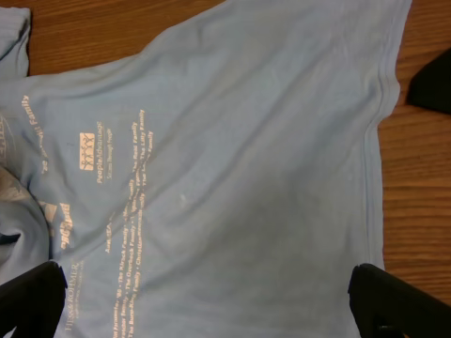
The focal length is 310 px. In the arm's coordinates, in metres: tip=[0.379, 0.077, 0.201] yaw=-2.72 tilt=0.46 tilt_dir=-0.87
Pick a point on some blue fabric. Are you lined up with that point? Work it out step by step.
Blue fabric: at (175, 162)
Spot straight below the gripper: (236, 205)
Error right in the image ≈ -0.064 m
Error up in the image ≈ 0.042 m
Image right, in the arm's axes = (cos(yaw), sin(yaw)) = (cos(-2.72), sin(-2.72)) = (-0.912, -0.409)
Image up, in the arm's axes = (-sin(yaw), cos(yaw)) = (0.409, -0.912)
Move = error right × image right + error up × image up = -0.064 × (-0.912, -0.409) + 0.042 × (0.409, -0.912) = (0.076, -0.012) m
Goal = tip + move = (0.379, 0.077) + (0.076, -0.012) = (0.455, 0.065) m
Distance to move = √(0.076² + (-0.012)²) = 0.077 m
Lined up (within 0.02 m)? 0.077 ≥ 0.02, so no
